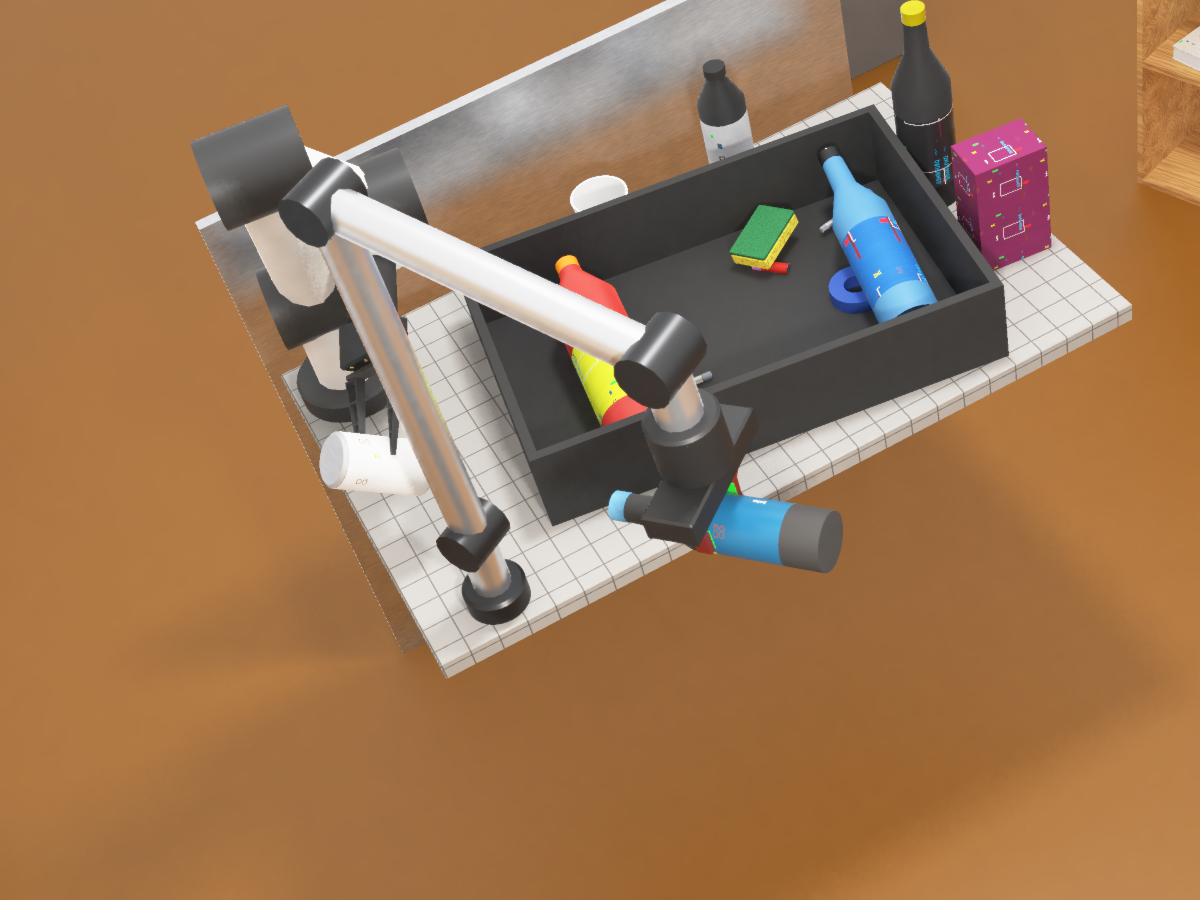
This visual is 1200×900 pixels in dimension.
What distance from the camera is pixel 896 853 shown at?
278.3cm

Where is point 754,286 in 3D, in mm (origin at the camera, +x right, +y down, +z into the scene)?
(204, -216, 2508)

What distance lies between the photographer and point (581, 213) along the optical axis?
2499mm

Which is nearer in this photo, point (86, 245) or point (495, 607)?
point (495, 607)

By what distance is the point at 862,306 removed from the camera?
7.954 ft

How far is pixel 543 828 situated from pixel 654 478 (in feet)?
2.823

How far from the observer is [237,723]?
3204 millimetres

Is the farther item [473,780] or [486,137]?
[473,780]

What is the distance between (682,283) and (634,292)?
6.6 cm

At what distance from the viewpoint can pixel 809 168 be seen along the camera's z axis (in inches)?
100.42

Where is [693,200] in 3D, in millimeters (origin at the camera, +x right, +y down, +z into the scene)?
(125, -333, 2530)

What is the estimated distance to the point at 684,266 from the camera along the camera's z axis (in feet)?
8.409

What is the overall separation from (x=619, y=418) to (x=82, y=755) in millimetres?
1424

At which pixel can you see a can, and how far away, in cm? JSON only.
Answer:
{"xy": [370, 465], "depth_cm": 216.7}

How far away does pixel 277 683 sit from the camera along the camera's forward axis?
3.245m

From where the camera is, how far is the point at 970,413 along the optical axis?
3325 millimetres

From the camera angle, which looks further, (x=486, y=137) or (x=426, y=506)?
(x=486, y=137)

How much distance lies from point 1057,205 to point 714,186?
132.9cm
